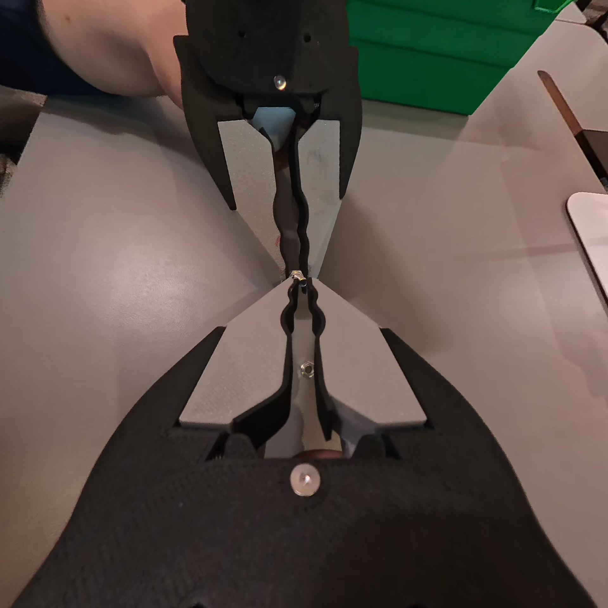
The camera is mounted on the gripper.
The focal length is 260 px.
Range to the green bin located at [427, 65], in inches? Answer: I'd say 10.1 inches.
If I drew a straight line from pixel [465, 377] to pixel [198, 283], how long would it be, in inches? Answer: Straight line: 8.4 inches.
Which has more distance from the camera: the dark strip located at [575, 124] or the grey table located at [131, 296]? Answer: I think the dark strip.
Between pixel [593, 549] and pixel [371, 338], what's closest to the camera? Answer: Pixel [371, 338].
